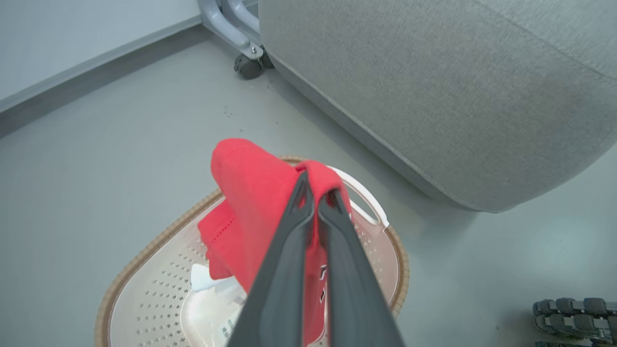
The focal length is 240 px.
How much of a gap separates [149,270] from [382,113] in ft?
1.170

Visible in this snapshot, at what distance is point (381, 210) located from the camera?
27.8 cm

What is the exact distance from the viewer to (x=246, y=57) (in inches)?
21.62

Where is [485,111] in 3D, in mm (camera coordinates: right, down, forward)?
(193, -59, 253)

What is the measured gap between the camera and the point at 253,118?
527mm

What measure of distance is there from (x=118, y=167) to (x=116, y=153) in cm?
3.5

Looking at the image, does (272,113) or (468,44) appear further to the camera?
(272,113)

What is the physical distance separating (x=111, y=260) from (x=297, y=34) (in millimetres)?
475

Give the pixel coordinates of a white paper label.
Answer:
[204, 279]

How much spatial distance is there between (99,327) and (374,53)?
41.5 centimetres

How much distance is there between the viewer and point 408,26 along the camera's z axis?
263mm

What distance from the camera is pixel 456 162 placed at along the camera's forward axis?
311mm

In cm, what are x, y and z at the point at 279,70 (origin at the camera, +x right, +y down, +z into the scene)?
(-6.1, -20.2, 50.0)

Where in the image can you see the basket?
[145,256]

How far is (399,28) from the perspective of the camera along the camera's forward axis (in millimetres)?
271

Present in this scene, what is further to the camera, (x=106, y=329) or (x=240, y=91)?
(x=240, y=91)

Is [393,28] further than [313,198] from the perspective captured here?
Yes

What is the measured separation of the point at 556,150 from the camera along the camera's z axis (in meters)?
0.235

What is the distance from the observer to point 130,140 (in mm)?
470
